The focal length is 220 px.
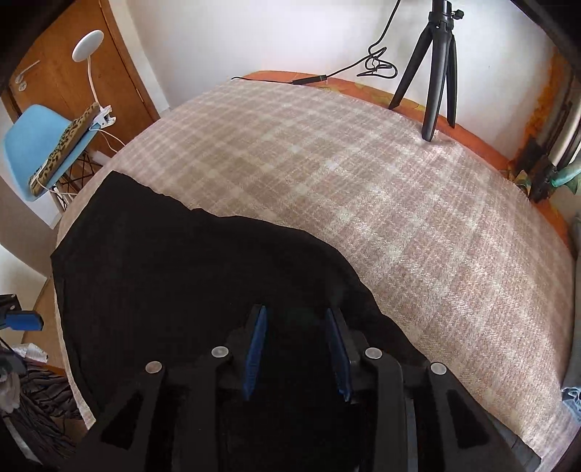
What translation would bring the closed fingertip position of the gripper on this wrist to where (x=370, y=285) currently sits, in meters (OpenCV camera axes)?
(0.052, -0.013, 0.017)

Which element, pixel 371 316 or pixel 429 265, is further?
pixel 429 265

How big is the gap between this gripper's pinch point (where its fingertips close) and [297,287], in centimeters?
1.6

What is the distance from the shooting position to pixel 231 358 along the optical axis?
0.071 metres

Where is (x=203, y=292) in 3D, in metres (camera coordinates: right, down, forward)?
(-0.061, 0.028, 0.142)

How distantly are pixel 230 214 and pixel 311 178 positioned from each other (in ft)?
0.262

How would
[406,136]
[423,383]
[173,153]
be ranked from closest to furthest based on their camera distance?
[423,383] < [406,136] < [173,153]

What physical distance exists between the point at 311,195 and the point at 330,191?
0.017 m

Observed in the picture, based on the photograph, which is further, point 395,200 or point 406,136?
point 406,136

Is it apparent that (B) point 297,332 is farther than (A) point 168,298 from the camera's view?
No

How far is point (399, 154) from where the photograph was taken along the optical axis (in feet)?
0.666

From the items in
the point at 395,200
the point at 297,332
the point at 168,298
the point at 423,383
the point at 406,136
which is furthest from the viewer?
the point at 406,136

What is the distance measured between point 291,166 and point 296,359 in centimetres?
17.1

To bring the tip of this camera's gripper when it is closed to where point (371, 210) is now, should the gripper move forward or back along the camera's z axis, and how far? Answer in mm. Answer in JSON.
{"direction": "forward", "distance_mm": 44}

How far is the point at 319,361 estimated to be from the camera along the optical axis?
112 mm

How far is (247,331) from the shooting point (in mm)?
90

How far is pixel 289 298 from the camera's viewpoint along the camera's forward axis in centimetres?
13.2

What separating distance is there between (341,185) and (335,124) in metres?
0.111

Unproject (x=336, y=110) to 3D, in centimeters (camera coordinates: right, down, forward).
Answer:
(5.8, -19.2, 25.7)

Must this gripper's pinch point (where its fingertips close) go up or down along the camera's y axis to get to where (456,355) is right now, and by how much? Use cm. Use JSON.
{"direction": "down", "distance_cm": 3.6}

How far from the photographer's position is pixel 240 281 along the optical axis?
0.142 metres

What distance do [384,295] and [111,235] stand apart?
274 mm

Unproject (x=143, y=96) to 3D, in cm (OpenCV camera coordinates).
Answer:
(-103.9, -108.1, 100.1)

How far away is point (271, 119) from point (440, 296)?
0.921 feet

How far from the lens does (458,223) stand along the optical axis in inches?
6.25

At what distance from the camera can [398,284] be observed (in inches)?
5.65

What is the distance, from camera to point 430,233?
158 mm
